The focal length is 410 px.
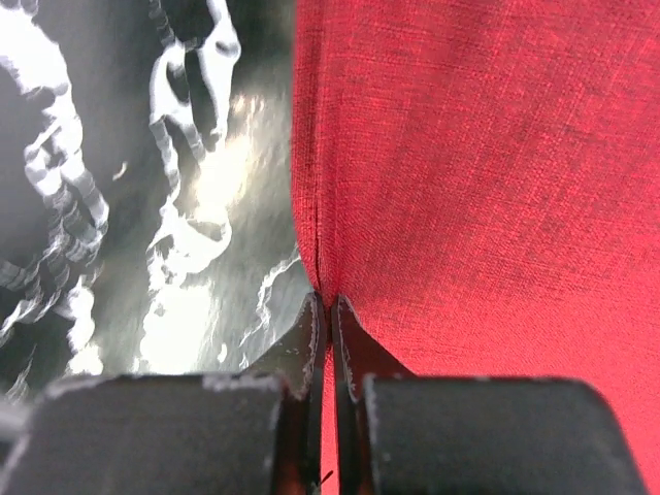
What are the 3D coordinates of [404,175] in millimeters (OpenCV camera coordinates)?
(21, -23, 122)

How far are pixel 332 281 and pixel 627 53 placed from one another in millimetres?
104

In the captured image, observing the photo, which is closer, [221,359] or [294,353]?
[294,353]

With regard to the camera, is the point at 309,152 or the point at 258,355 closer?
the point at 309,152

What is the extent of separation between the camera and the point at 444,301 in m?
0.142

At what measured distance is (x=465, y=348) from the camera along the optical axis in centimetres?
15.0

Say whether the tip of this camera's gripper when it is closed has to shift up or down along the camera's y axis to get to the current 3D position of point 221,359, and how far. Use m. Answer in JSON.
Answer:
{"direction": "down", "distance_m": 0.029}

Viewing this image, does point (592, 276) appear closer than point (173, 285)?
Yes

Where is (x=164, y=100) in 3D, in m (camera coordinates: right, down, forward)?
(-0.055, -0.049, 0.130)

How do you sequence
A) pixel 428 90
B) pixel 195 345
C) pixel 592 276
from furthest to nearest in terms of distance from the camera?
1. pixel 195 345
2. pixel 592 276
3. pixel 428 90

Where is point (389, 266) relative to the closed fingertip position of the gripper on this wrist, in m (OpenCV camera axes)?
(0.020, -0.014, -0.013)

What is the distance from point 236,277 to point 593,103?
0.427 feet

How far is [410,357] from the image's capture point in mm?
152

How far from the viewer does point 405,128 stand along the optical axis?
0.380ft

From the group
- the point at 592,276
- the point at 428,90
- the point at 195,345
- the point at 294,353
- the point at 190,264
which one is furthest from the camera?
the point at 195,345

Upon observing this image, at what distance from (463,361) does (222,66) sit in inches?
5.21

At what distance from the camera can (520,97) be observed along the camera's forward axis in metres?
0.109

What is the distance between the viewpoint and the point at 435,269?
136 mm

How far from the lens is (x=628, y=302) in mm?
136

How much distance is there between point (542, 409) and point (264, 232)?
126 millimetres

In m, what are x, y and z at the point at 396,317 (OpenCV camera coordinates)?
(0.022, 0.023, 0.144)

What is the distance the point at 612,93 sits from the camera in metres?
0.107

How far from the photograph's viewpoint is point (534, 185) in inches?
4.72

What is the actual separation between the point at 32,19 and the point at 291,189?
0.094 m

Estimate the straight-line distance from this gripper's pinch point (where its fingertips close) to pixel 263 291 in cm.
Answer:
2.9

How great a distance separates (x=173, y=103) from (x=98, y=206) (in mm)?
53

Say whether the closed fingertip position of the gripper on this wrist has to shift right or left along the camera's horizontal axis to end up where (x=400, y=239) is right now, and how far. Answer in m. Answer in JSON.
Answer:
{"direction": "right", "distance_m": 0.023}
